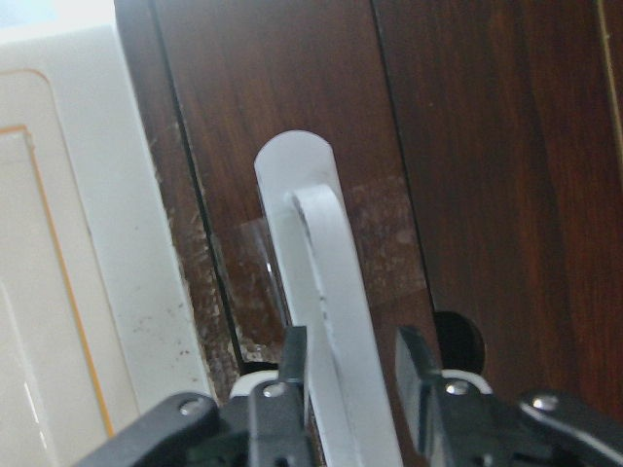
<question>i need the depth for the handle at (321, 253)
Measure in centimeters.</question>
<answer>around 13.7 cm</answer>
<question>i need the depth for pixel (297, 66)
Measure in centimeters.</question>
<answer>around 16.7 cm</answer>
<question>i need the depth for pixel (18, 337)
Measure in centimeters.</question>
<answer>around 16.1 cm</answer>
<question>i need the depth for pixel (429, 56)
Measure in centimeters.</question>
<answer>around 17.6 cm</answer>
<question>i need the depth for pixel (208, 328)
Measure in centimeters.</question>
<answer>around 16.6 cm</answer>
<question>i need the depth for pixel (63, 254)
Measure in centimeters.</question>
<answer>around 16.2 cm</answer>
